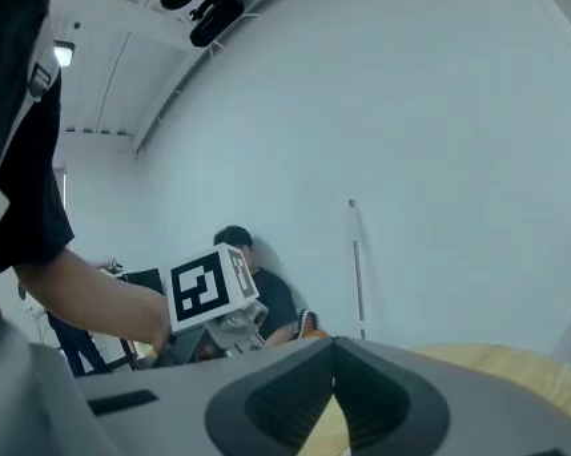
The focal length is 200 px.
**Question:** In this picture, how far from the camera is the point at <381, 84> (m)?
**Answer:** 0.627 meters.

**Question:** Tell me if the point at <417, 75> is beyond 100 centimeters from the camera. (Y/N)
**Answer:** N.

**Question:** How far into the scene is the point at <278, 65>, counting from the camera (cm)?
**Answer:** 94.2 centimeters.

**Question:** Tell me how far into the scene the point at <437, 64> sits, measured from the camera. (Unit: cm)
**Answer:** 47.8 centimeters.

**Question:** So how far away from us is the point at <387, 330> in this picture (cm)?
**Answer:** 68.2 centimeters.

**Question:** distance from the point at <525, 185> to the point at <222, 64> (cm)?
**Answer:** 185.7 centimeters.

